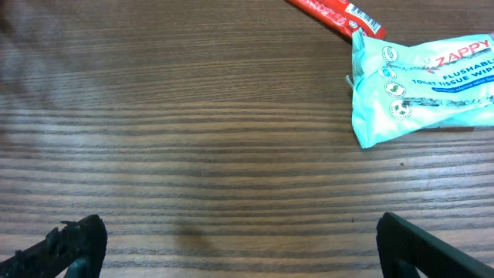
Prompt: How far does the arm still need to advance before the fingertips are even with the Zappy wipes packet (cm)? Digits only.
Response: 10.3

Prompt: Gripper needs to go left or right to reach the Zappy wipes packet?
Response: right

